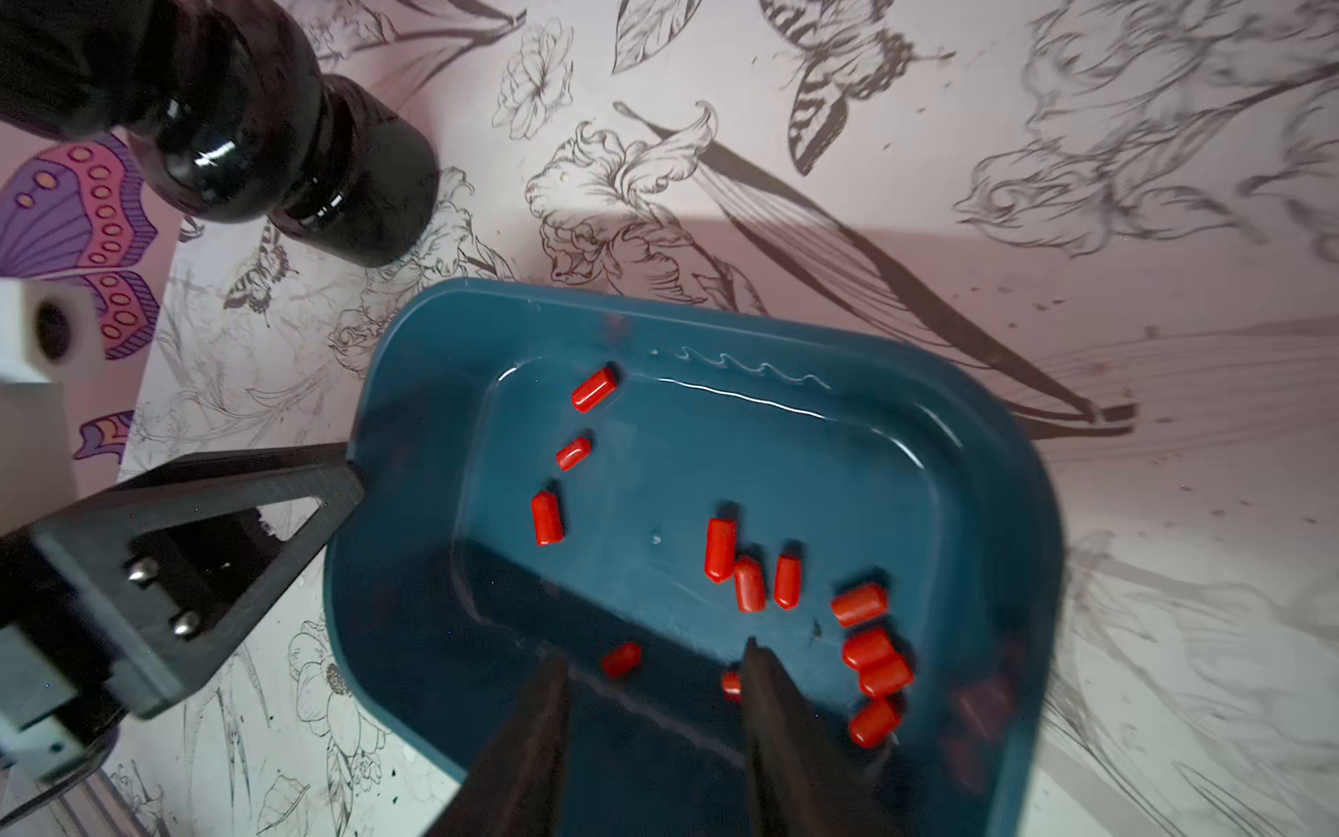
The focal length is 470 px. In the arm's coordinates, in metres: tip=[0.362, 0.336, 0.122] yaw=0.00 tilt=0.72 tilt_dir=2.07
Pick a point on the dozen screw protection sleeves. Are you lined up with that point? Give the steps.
Dozen screw protection sleeves: pixel (750, 583)
Going straight down, the gripper lands at: (758, 587)
Gap right in the picture ≈ -0.003 m
Gap up in the picture ≈ 0.001 m
Picture right, in the arm's axes = (cos(yaw), sin(yaw)) = (cos(0.00), sin(0.00)) = (1.000, 0.000)
Picture up, in the arm's axes = (-sin(yaw), cos(yaw)) = (0.000, 1.000)
Move = gap right · picture right + gap up · picture up = -0.003 · (1.000, 0.000) + 0.001 · (0.000, 1.000) = (-0.003, 0.001) m
New position = tip + move = (0.362, 0.336) + (-0.003, 0.001) = (0.359, 0.337) m
Length of the move = √((-0.003)² + 0.001²) = 0.003 m
Lined up (within 0.02 m)? 0.003 < 0.02, so yes
